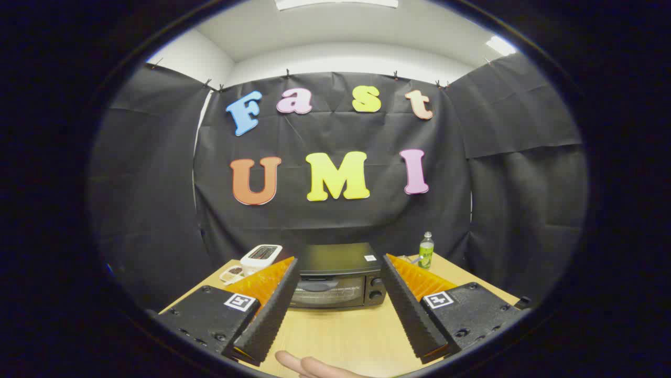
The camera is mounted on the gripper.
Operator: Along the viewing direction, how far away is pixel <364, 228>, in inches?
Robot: 36.1 inches
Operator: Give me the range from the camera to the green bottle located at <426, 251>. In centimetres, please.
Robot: 58.4 centimetres
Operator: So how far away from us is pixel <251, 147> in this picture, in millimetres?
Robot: 948 millimetres
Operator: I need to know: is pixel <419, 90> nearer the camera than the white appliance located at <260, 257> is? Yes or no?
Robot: no
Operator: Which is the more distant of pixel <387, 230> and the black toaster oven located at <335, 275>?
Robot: pixel <387, 230>
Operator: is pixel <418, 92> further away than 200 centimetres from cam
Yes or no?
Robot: no
